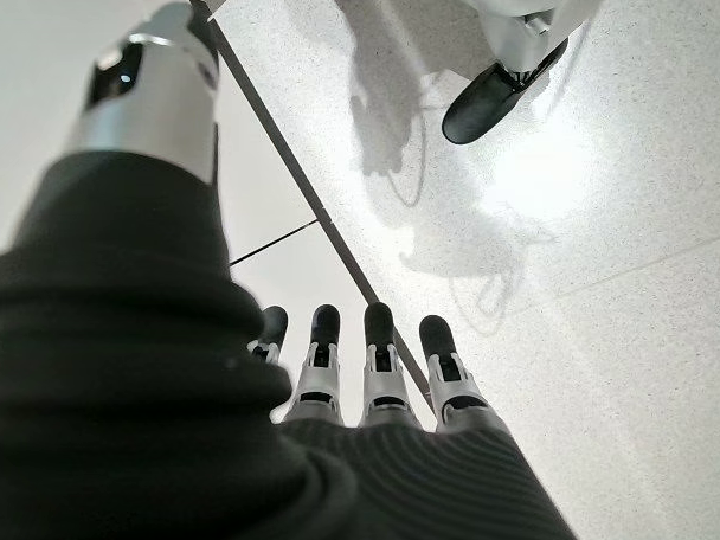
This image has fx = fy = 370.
**What's the as-the-crow-flies distance from the spot at (251, 60) to the spot at (701, 281)? Use centimetres. No need to be exact.**
73 cm

**Could you work out the distance between the spot at (592, 218) and the spot at (706, 471)? Use centimetres. No need to be exact.**
About 41 cm apart.

**What's the camera depth reading for the spot at (706, 471)? Use centimetres. No need to be exact.**
The spot at (706, 471) sits about 61 cm away.

**depth of the spot at (701, 281)
Use centimetres. No need to be exact.**
It's about 55 cm away.

